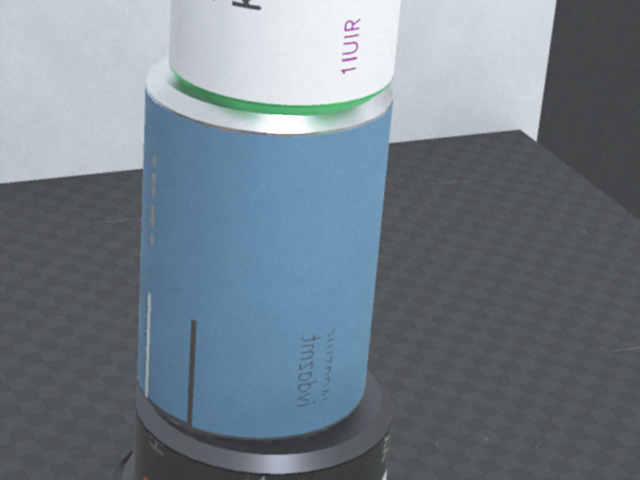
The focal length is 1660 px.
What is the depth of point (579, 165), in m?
2.032
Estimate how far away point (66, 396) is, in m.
0.663
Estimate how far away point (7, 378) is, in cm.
67.2
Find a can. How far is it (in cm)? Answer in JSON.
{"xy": [257, 262], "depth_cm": 48.2}
